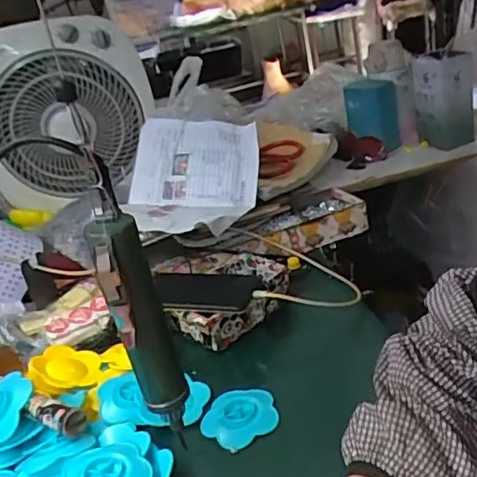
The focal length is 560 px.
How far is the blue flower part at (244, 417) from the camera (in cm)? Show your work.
Opposite edges: (200, 421), (279, 421)
True size parallel to the image plane ≈ 8.3 cm
Size in pixels = 279 - 200 = 79 px
Distance = focal length * true size / size in pixels = 560 * 8.3 / 79 = 58.8 cm
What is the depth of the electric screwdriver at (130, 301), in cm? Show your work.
Opposite edges: (99, 186), (184, 447)
True size parallel to the image plane ≈ 22.8 cm
Size in pixels = sqrt((184 - 99)^2 + (447 - 186)^2) = 274 px
Distance = focal length * true size / size in pixels = 560 * 22.8 / 274 = 46.6 cm
